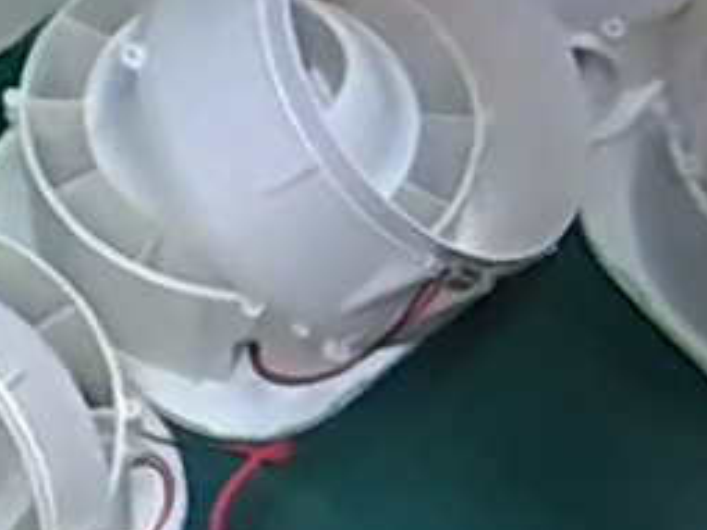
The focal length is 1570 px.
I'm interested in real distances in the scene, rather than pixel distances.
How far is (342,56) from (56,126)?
83mm

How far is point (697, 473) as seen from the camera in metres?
0.47

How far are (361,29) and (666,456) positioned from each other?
0.509 feet

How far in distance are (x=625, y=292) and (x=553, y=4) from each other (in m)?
0.09

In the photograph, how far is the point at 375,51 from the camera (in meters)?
0.45

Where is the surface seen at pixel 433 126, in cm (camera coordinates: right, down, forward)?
(2.3, -4.0, 45.1)

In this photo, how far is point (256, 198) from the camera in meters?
0.39

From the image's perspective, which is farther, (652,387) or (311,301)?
(652,387)

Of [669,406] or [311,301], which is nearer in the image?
[311,301]

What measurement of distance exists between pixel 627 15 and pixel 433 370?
12.1 centimetres

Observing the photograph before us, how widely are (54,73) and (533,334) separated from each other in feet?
0.53

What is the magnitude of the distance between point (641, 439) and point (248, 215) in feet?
0.50

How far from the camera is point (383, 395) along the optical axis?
451 millimetres

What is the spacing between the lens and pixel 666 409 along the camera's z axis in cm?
47.0

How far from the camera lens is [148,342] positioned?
17.42 inches

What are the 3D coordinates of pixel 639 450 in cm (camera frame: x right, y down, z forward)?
(8.5, 5.5, 46.7)

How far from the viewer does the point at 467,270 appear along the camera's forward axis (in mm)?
392

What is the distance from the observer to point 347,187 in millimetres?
380

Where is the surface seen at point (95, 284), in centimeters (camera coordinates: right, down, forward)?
(-7.3, 0.6, 44.2)

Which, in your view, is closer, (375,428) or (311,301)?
(311,301)

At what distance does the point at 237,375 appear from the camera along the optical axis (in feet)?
1.43
